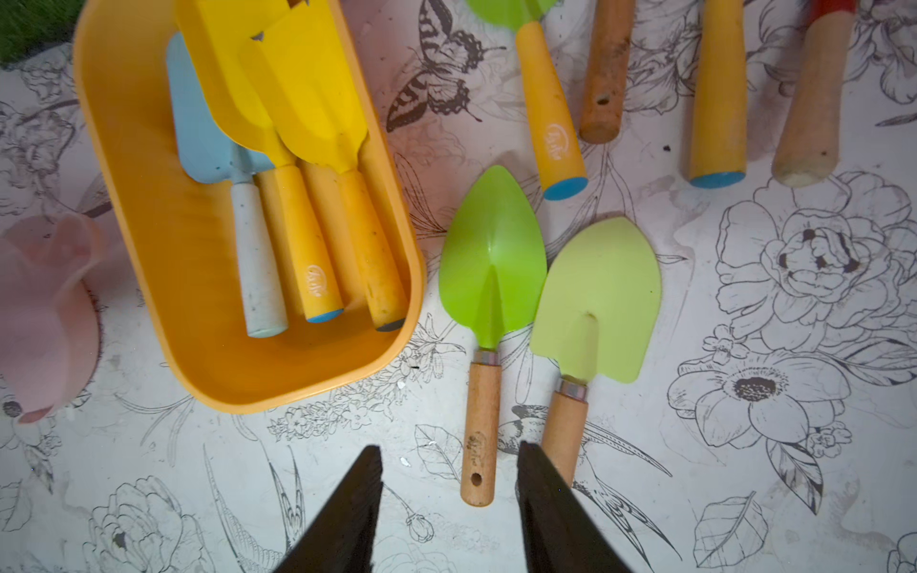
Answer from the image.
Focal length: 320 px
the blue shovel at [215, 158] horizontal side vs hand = left
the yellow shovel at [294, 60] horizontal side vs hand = left
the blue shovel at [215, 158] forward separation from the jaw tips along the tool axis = 0.180 m
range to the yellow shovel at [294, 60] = 0.205 m
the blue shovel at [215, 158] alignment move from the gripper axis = 0.172 m left / 0.058 m up
